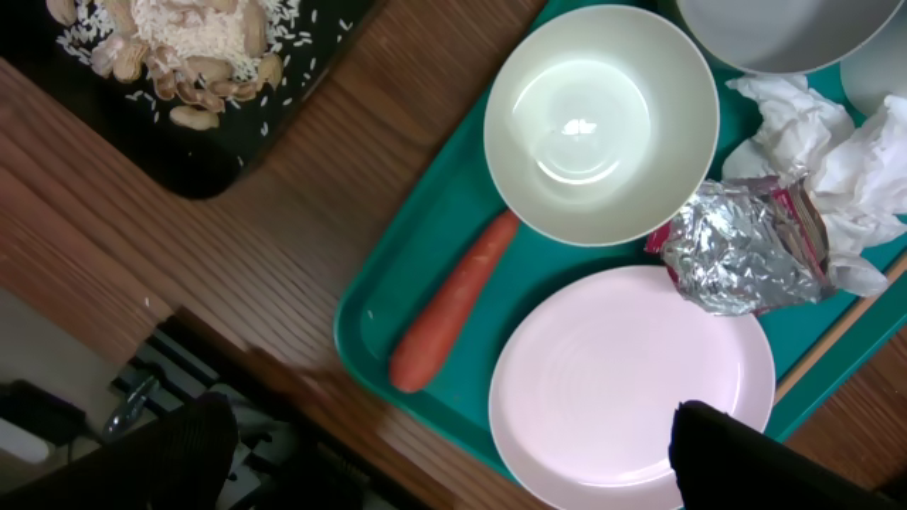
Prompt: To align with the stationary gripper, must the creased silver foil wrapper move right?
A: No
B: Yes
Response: A

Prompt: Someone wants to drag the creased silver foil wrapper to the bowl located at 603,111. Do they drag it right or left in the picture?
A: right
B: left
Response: B

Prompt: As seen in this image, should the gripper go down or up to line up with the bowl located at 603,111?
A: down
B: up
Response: B

